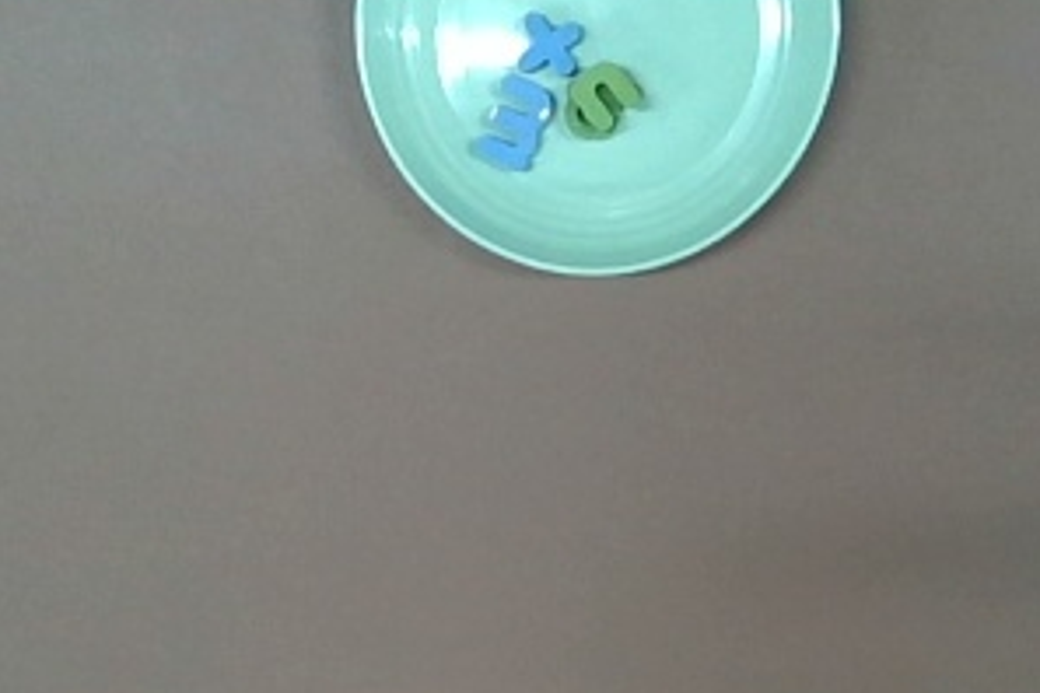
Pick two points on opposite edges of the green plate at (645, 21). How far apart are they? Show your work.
Actual size ≈ 19.8 cm
Edges: (358, 21), (838, 21)
Apparent size = 838 - 358 = 480 px
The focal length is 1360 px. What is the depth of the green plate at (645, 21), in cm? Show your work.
Depth = focal length · actual size / apparent size = 1360 · 19.8 / 480 = 56.1 cm
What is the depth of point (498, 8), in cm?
57.5
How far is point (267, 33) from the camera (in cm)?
58.8
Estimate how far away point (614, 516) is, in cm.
63.6
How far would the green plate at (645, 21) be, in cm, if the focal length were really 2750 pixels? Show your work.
Depth = focal length · actual size / apparent size = 2750 · 19.8 / 480 = 113.4 cm
